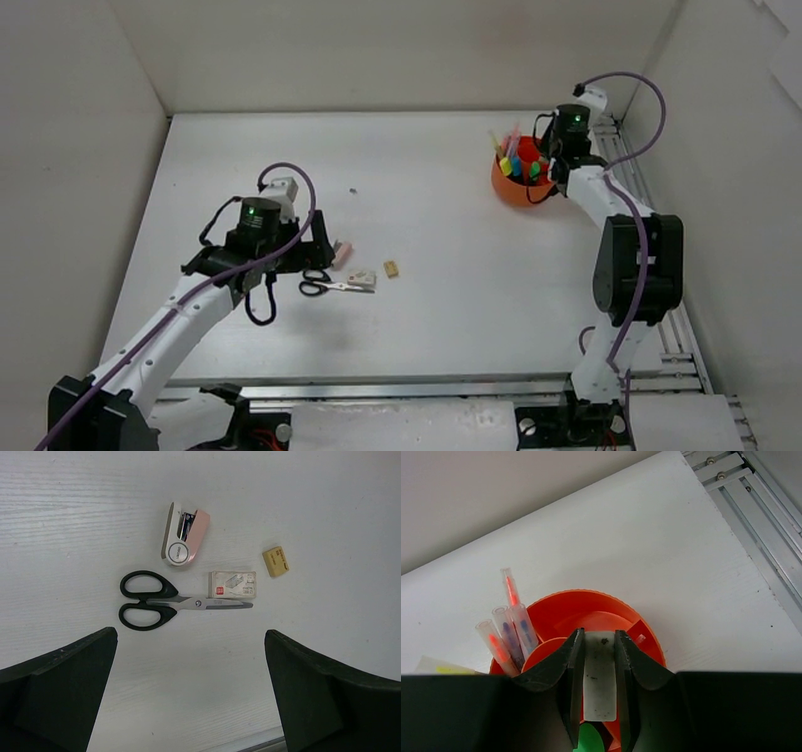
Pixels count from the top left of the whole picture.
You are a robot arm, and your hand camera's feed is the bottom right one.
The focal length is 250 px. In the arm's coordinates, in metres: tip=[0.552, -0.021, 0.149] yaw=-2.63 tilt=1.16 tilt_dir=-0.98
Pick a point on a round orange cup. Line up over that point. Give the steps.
Round orange cup: at (582, 598)
Where the gripper would land: (599, 635)
Gap right in the picture ≈ -0.033 m
Gap up in the picture ≈ 0.049 m
Picture right, in the arm's axes = (cos(yaw), sin(yaw)) = (cos(-2.63), sin(-2.63)) = (-0.872, -0.490)
Picture up, in the arm's axes = (-sin(yaw), cos(yaw)) = (0.490, -0.872)
Move = gap right × picture right + gap up × picture up = -0.033 × (-0.872, -0.490) + 0.049 × (0.490, -0.872) = (0.053, -0.027) m
Goal = tip + move = (0.552, -0.021) + (0.053, -0.027) = (0.605, -0.048) m
Distance to move = √(0.053² + (-0.027)²) = 0.059 m
Lined up before moving (within 0.02 m)? 0.059 ≥ 0.02, so no
